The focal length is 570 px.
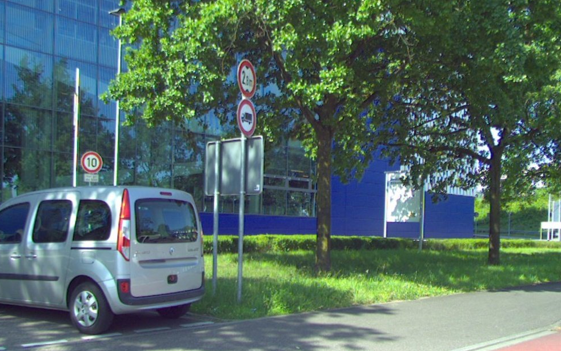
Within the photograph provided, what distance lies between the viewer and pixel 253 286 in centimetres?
1058

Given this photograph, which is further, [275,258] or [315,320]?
[275,258]

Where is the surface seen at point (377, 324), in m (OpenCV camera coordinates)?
(1.41, 2.10, 8.25)

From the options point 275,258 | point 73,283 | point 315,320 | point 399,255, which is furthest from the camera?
point 399,255

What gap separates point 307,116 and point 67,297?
32.4 ft

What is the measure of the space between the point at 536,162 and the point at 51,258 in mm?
29173

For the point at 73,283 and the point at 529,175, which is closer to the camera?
the point at 73,283

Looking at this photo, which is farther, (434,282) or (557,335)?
(434,282)

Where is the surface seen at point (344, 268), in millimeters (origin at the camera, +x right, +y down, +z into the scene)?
(2045, 2911, 18262)

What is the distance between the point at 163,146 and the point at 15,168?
14504mm

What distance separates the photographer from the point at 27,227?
7.22m

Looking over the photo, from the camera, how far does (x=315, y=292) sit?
10069 millimetres

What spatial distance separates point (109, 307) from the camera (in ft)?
21.1

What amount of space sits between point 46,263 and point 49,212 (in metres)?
0.75

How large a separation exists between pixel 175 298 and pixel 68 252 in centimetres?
141

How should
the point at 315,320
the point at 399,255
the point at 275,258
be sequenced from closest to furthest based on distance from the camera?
the point at 315,320 < the point at 275,258 < the point at 399,255

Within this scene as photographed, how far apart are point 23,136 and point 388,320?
4455cm

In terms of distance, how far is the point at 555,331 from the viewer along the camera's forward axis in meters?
8.70

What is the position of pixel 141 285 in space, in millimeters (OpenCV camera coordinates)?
(-1632, 1242, 6498)

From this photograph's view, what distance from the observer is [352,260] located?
69.2 ft

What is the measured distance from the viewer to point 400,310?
9.52 metres

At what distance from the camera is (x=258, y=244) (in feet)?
73.4

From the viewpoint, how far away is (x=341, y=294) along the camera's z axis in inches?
399
